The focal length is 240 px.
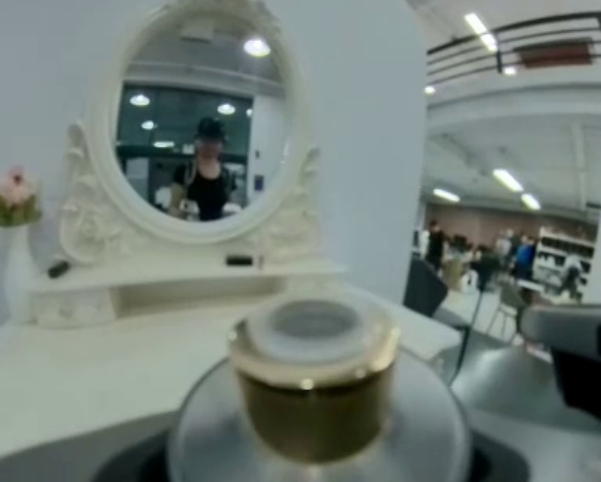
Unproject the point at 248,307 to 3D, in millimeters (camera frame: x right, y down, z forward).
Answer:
(-125, 153, 531)

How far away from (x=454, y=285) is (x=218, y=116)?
540.1cm

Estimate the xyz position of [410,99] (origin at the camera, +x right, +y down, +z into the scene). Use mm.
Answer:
(461, -631, 920)

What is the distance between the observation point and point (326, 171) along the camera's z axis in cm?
74.2

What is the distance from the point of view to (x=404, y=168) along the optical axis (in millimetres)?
944

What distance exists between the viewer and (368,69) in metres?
0.782

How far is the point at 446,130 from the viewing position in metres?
3.018

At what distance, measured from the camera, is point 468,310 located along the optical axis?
3114 mm

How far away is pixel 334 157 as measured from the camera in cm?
75.2

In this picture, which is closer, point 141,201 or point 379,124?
point 141,201

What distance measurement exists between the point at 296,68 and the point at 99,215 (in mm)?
615

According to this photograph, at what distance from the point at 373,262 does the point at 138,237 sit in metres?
0.787

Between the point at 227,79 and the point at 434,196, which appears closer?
the point at 227,79

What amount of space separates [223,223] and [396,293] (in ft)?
2.730

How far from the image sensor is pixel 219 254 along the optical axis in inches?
22.94

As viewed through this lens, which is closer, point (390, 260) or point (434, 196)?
point (390, 260)

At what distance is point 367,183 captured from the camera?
840 millimetres
